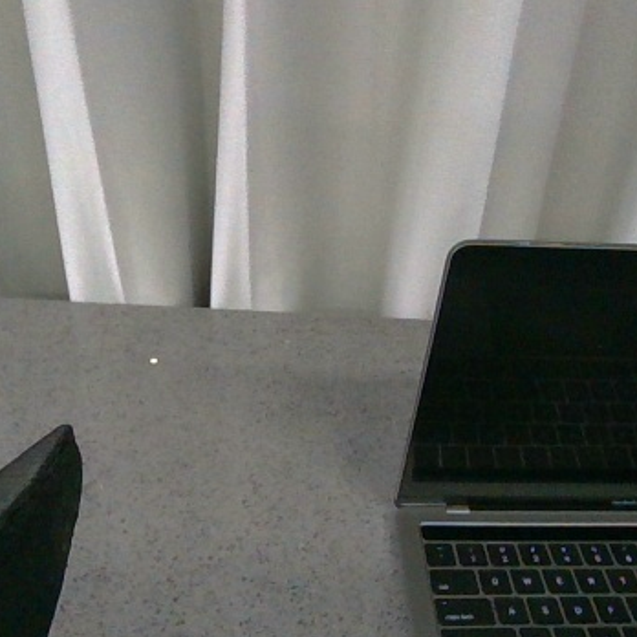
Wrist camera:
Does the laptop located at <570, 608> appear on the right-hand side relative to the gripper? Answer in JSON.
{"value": true}
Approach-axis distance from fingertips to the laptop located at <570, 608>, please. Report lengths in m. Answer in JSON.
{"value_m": 0.189}
